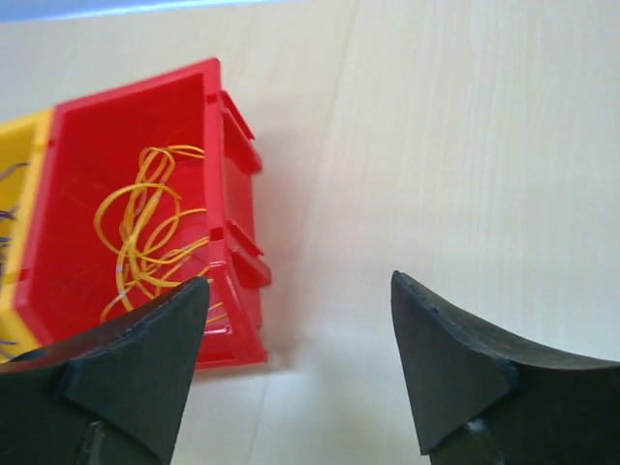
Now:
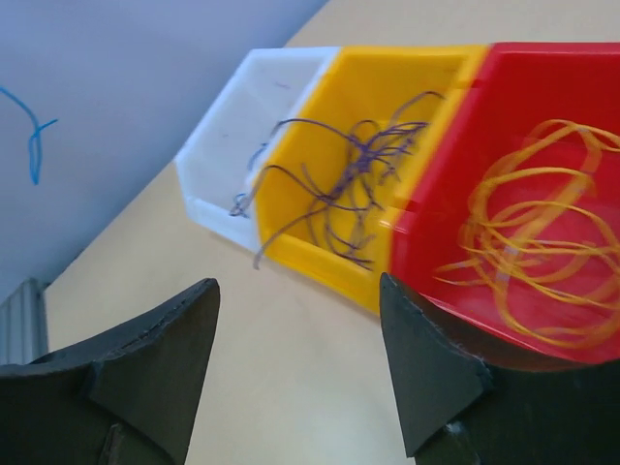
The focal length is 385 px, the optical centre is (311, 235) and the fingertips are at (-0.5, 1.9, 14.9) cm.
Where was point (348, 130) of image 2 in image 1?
out of view
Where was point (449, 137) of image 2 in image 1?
[41, 196]
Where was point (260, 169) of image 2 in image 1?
out of view
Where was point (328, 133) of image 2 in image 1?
out of view
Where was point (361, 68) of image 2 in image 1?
out of view
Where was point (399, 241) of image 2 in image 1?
[26, 312]
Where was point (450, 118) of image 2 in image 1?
[38, 179]
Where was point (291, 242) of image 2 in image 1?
out of view
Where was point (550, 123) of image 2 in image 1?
[142, 153]
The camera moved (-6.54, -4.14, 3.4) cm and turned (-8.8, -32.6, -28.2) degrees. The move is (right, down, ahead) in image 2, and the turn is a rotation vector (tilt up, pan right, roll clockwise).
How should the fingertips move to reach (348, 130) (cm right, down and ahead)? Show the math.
Match in image 1: out of view, so can't triangulate
Depth ~ 33.0 cm
Right of the camera = (x - centre x) * depth / focal length = (348 - 311) * 33.0 / 385 = 3.2 cm
Down from the camera = (y - centre y) * depth / focal length = (130 - 235) * 33.0 / 385 = -9.0 cm
From the fingertips = (right, down, depth) - fingertips = (3.2, -9.0, 33.0) - (-0.5, 1.9, 14.9) = (3.7, -10.9, 18.1) cm
Between the fingers? no
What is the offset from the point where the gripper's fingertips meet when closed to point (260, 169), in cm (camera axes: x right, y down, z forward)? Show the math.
Match in image 1: out of view, so can't triangulate
Depth ~ 29.5 cm
Right of the camera = (x - centre x) * depth / focal length = (260 - 311) * 29.5 / 385 = -3.9 cm
Down from the camera = (y - centre y) * depth / focal length = (169 - 235) * 29.5 / 385 = -5.1 cm
From the fingertips = (right, down, depth) - fingertips = (-3.9, -5.1, 29.5) - (-0.5, 1.9, 14.9) = (-3.4, -7.0, 14.6) cm
Between the fingers? no
